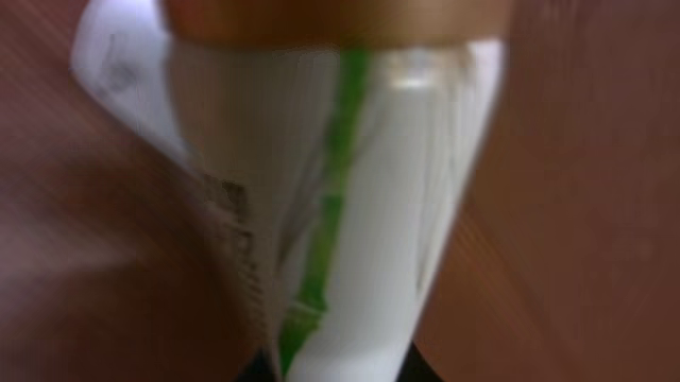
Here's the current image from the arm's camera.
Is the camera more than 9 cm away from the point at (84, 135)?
Yes
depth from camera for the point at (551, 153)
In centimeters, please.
Roughly 23.2 cm
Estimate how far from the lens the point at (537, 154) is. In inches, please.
Roughly 9.3 in
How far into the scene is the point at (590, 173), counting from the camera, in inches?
Roughly 9.2 in
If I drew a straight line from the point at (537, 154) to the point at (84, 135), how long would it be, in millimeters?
Roughly 261 mm
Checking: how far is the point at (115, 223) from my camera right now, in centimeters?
Roughly 14.9 cm
